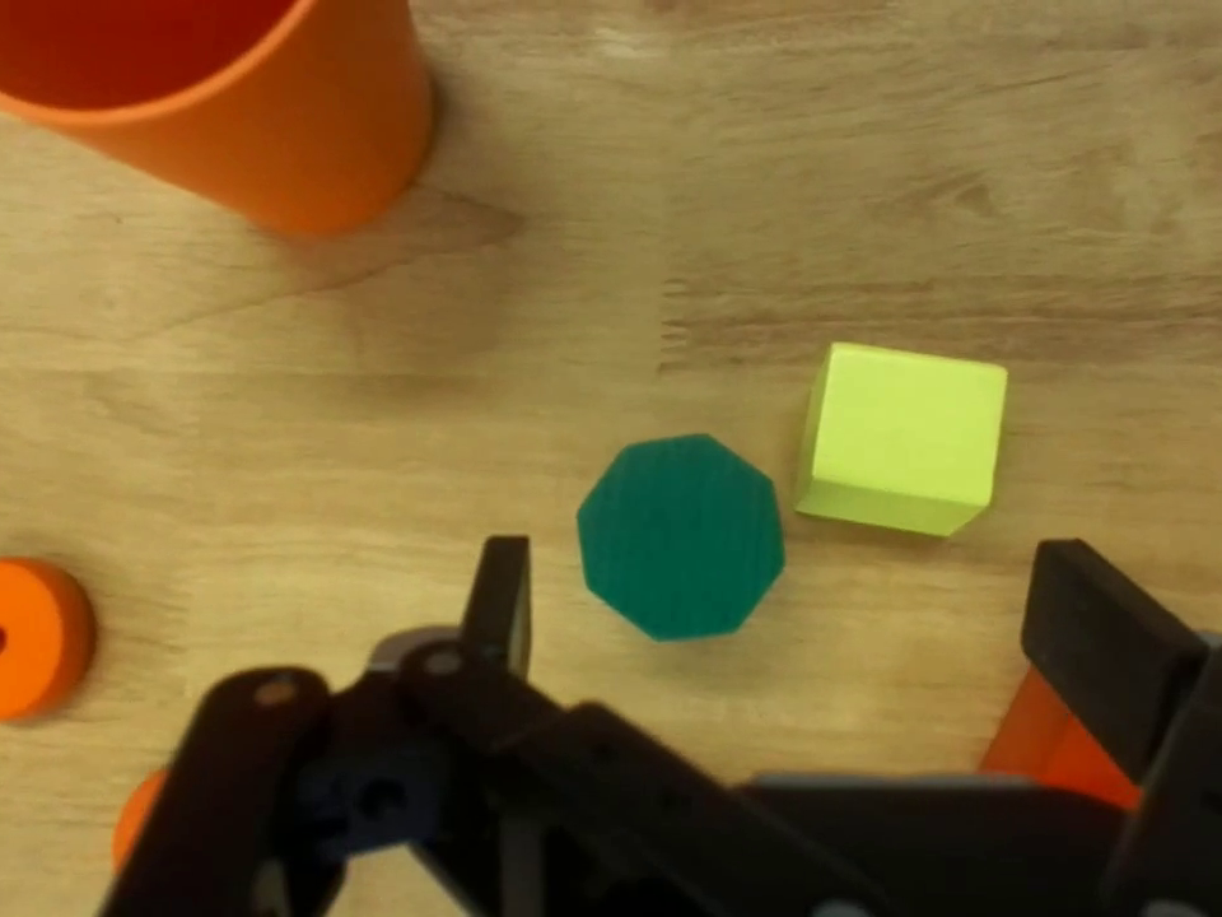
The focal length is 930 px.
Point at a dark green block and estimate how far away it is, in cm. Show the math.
Pixel: (676, 517)
Edges: (602, 478), (762, 596)
Span in pixels = √((762 - 602)² + (596 - 478)²) = 199 px
Actual span ≈ 3.6 cm
Depth = focal length · actual span / span in pixels = 930 · 3.6 / 199 = 16.8 cm
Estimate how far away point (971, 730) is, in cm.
20.1
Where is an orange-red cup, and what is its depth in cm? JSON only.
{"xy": [251, 97], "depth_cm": 14.5}
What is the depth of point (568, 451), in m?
0.214
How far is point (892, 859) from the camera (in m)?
0.085
